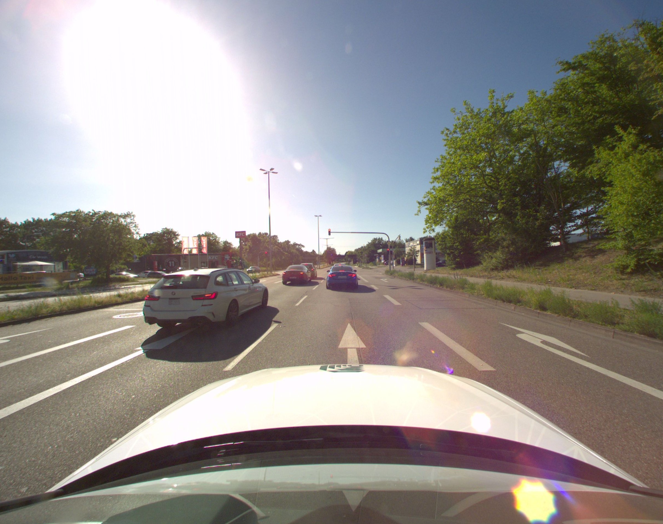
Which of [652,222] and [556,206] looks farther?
[556,206]

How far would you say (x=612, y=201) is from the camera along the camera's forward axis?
9645 millimetres

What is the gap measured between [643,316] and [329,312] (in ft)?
22.3

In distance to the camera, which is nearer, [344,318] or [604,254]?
[344,318]

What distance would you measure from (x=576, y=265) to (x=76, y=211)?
43.8 m

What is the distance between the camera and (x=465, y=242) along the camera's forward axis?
23530 millimetres

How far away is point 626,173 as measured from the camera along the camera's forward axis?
9.35 metres

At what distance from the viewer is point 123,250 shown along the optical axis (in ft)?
104

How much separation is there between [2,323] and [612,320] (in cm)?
1499

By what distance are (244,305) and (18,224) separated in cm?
10120

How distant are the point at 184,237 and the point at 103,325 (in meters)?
62.3

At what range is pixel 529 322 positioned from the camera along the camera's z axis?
21.5 ft

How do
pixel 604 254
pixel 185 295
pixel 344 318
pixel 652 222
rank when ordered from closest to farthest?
1. pixel 185 295
2. pixel 344 318
3. pixel 652 222
4. pixel 604 254

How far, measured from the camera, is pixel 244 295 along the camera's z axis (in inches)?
298

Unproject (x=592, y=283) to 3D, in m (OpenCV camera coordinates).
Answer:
(10.50, 0.86, 10.45)

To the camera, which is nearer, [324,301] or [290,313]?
[290,313]

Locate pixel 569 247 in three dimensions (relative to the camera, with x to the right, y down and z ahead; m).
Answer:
(14.32, -0.86, 15.68)

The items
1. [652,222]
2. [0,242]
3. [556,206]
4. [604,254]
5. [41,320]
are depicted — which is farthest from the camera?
[0,242]

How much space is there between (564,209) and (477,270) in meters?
7.21

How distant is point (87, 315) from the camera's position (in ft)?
28.9

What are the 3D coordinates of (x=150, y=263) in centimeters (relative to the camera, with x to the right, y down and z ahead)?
(-5019, 54, 7542)

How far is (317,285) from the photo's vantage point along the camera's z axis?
738 inches

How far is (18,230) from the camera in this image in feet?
229
